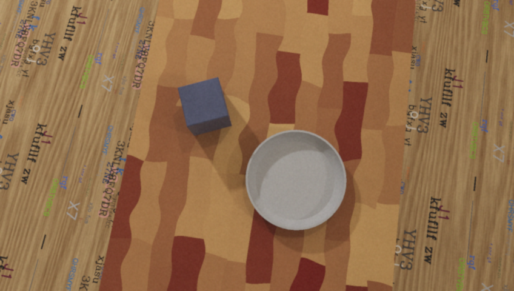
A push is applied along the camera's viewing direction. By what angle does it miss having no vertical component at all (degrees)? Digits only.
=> 79
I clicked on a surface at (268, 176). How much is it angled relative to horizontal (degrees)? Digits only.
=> 0
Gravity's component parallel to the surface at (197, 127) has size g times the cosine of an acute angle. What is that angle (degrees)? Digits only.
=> 0
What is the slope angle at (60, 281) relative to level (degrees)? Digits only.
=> 0
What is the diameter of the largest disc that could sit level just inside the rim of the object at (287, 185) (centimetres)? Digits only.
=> 11.3
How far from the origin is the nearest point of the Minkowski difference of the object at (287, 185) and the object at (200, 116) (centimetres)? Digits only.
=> 4.4
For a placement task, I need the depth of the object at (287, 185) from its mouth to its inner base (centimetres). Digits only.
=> 1.5
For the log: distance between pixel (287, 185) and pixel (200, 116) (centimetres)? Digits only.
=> 13.3
